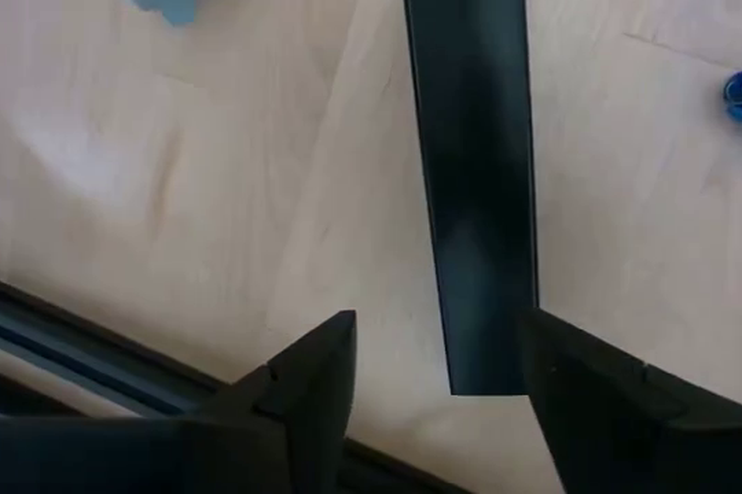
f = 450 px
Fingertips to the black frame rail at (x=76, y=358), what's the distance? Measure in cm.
19 cm
